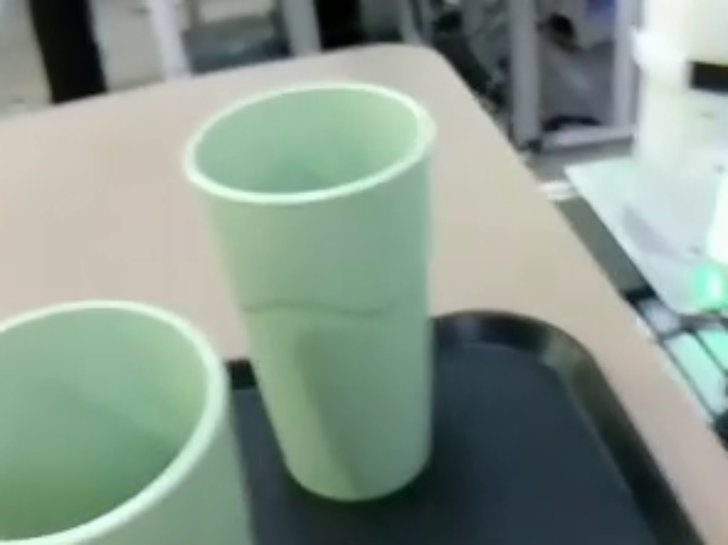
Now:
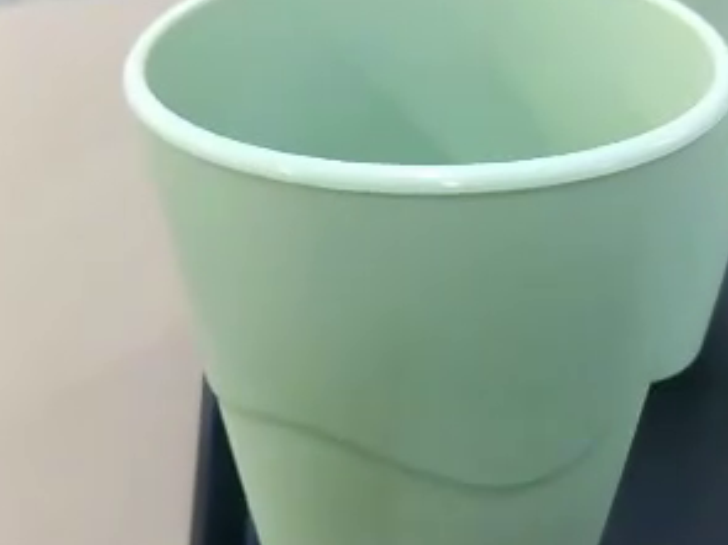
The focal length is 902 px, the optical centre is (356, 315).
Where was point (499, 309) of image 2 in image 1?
out of view
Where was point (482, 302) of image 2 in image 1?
out of view
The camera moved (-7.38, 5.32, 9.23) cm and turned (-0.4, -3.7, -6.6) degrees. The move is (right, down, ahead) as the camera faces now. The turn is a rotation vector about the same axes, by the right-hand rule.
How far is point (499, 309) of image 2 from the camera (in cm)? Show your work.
Same point in image 1: out of view, so can't triangulate
Depth by eye ≈ 10.2 cm
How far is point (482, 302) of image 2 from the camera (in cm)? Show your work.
Same point in image 1: out of view, so can't triangulate
Depth by eye ≈ 10.1 cm
